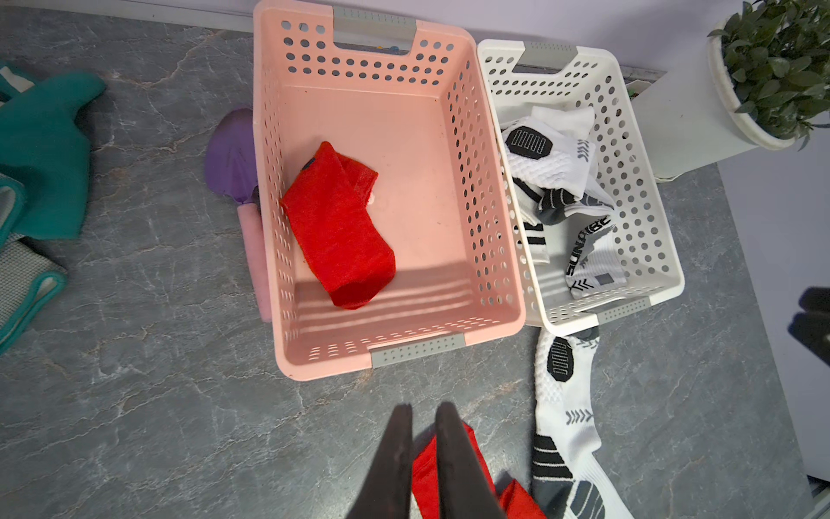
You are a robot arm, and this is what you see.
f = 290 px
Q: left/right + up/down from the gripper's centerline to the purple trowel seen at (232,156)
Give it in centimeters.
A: left 17.6 cm, up 4.2 cm
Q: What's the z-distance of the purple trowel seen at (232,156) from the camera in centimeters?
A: roughly 27.6 cm
